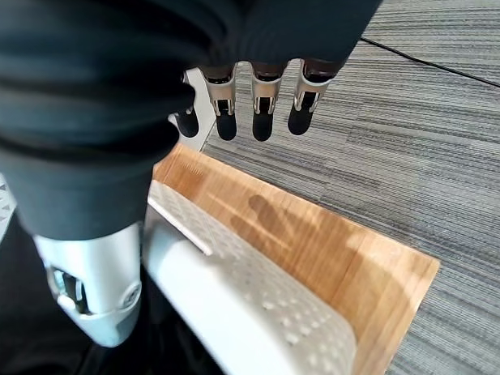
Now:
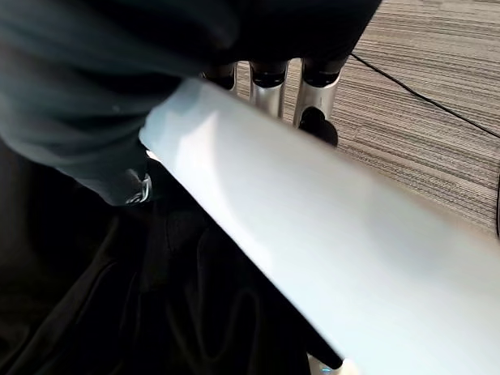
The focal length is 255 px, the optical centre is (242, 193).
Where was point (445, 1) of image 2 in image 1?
out of view
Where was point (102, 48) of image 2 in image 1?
on the gripper
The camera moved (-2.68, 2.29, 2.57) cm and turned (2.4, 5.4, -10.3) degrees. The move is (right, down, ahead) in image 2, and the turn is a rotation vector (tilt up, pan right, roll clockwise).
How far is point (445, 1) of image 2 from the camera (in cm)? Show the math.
Same point in image 1: out of view, so can't triangulate
Depth ≈ 62.3 cm
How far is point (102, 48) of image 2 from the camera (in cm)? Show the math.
Same point in image 1: it moves with the camera, so can't triangulate
Depth ≈ 4.4 cm
